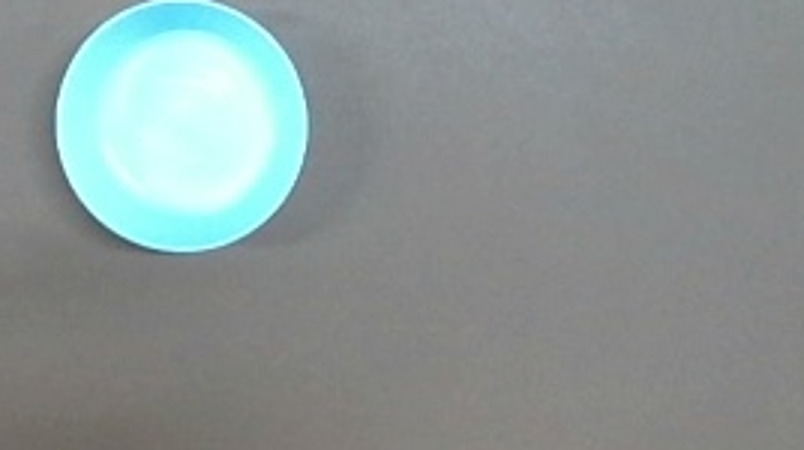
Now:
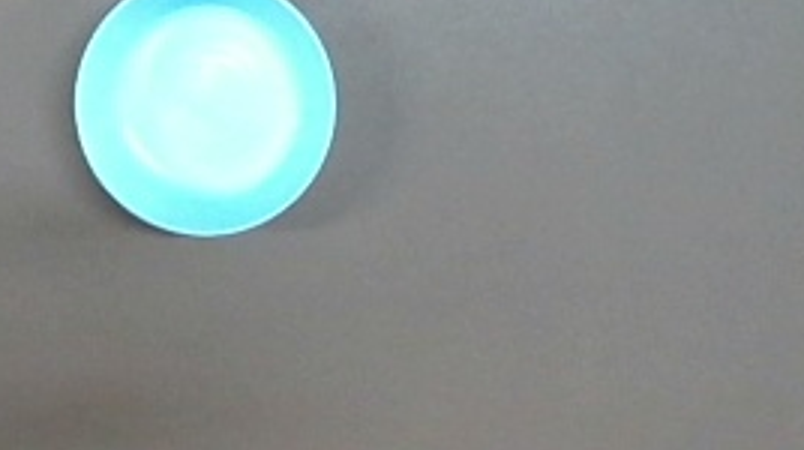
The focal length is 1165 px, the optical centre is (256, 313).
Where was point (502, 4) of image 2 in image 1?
[469, 23]
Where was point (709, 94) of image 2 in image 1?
[673, 106]
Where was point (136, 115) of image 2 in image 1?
[117, 137]
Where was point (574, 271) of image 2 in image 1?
[547, 281]
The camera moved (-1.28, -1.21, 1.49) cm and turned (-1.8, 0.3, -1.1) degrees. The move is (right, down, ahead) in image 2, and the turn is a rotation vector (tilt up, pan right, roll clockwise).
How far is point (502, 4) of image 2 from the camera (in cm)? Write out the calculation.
Match in image 1: (469, 23)
Lens distortion: small
Corrected for the turn = (469, 23) rotated by (1.8, -0.3, 1.1) degrees = (470, -12)
Shift in x = 470 − 502 = -32 px
Pixels from centre = 470 − 256 = 214 px
Depth = (focal length × move right − pixels from centre × move ahead) ÷ shift = (1165 × (-1.28) − 214 × 1.49) ÷ (-32) = (-1491.2 − 318.86) ÷ (-32) = -1810.06 ÷ (-32) = 56.6 cm
